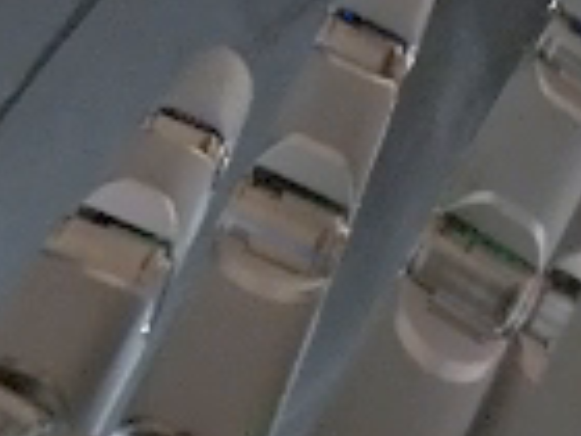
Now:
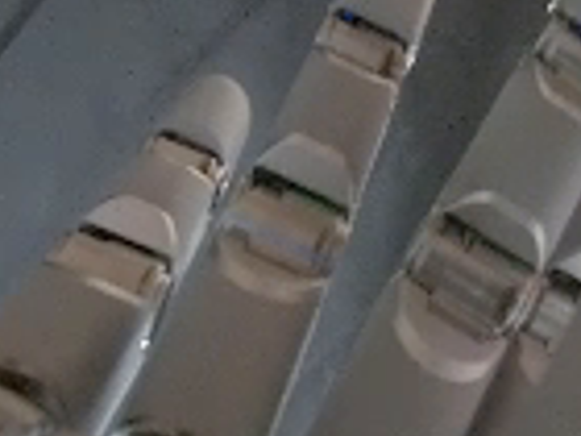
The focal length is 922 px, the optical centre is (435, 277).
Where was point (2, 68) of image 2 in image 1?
[92, 22]
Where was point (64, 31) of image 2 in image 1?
out of view
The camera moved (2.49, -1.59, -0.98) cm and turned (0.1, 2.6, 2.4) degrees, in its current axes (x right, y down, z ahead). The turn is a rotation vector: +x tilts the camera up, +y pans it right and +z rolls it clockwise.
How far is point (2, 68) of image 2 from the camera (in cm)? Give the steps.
Same point in image 1: (92, 22)
Lens distortion: small, but non-square pixels can throw off triangulation
Depth ≈ 58.4 cm
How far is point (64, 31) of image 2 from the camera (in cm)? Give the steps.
Same point in image 1: out of view, so can't triangulate
Depth ≈ 58.5 cm
